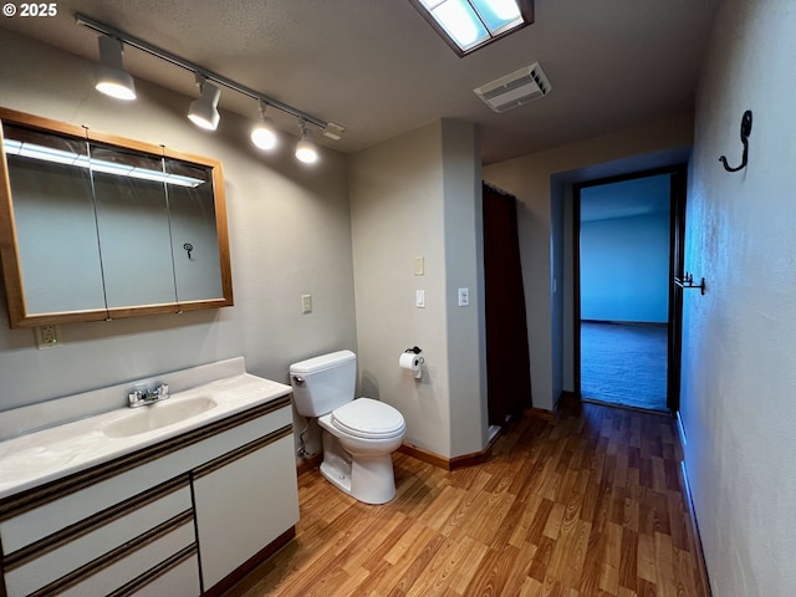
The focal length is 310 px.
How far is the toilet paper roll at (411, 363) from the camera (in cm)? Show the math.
Edge pixels: (415, 353), (415, 378)
Physical span: about 16.9 cm
Span in the image = 378 - 353 = 25 px
Distance from the camera = focal length * physical span / span in the image = 310 * 16.9 / 25 = 209.6 cm
